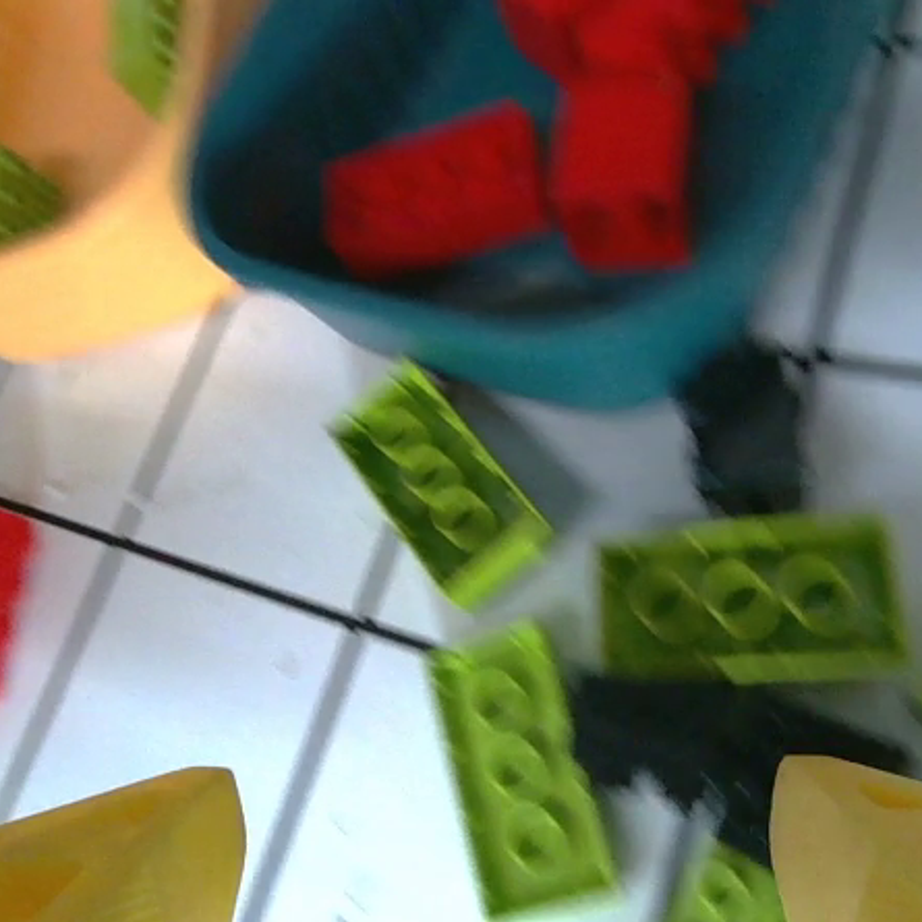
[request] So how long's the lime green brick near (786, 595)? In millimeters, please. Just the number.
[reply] 61
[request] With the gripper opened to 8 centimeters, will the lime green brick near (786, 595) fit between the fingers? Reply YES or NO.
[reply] YES
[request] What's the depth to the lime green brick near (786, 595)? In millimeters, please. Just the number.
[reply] 176
